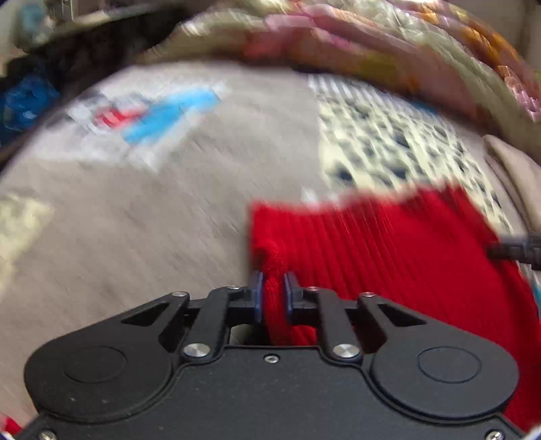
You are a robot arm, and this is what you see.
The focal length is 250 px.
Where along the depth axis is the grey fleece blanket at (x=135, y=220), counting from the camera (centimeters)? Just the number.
18.7

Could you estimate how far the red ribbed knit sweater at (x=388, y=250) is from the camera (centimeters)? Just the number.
17.7

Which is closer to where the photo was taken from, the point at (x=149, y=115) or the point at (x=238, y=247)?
point at (x=238, y=247)

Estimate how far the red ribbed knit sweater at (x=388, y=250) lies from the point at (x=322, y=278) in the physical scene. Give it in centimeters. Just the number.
6.3

